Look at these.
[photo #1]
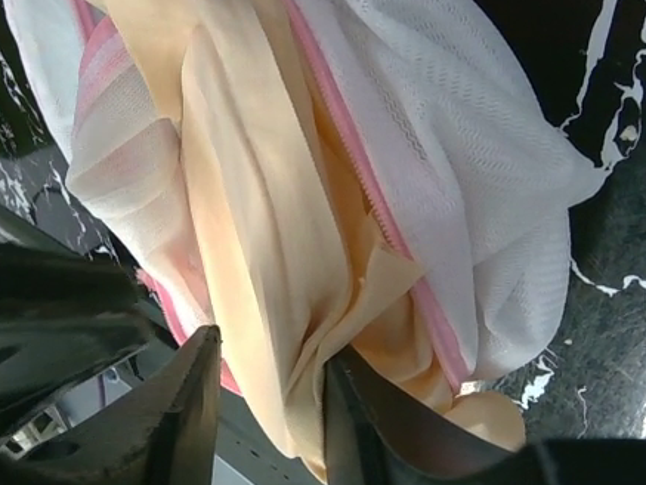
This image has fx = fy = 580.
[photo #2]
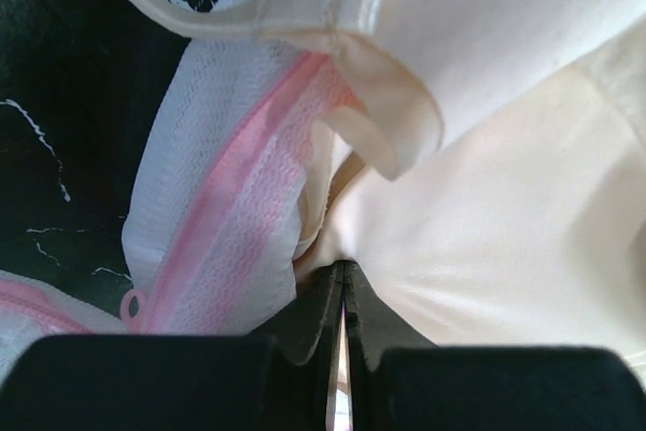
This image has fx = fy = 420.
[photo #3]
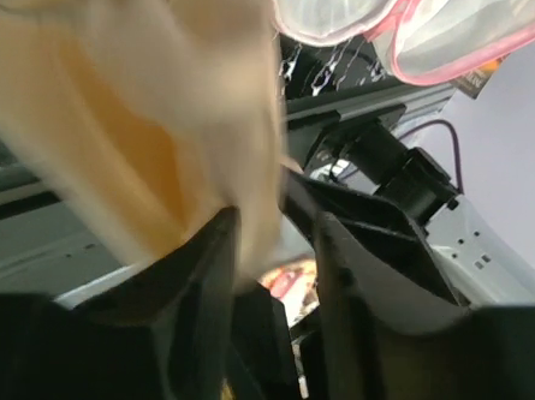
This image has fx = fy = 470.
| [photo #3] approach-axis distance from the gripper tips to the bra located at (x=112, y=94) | 1.3 inches |
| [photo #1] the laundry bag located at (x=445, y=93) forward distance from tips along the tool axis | 0.9 inches |
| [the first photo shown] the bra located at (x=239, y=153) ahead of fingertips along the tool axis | 0.5 inches |
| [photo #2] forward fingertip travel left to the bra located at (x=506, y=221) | 0.4 inches |
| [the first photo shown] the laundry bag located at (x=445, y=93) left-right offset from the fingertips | right by 1.5 inches |
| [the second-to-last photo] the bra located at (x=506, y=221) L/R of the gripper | right |
